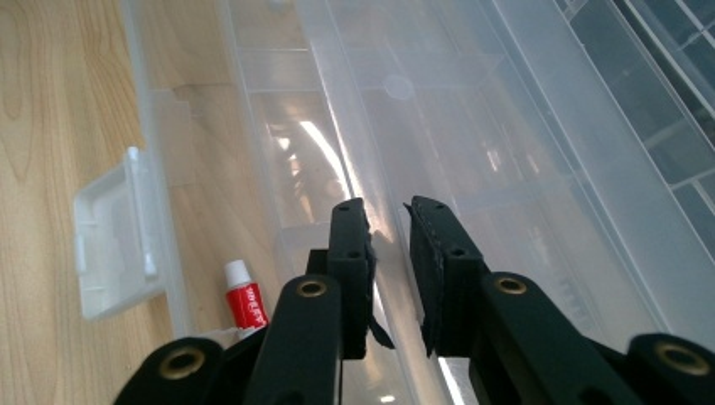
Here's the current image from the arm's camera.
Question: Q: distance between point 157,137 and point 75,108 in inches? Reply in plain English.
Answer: Roughly 5.8 inches in a straight line.

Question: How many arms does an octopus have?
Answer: An octopus has eight arms.

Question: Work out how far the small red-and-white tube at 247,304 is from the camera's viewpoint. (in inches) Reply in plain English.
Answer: I'd estimate 8.9 inches.

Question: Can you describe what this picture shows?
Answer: A black gripper is held over a clear plastic organizer box with dividers on a light wooden surface, with a small red tube with a white cap near its jaws.

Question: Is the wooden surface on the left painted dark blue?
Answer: No, it's light brown wood.

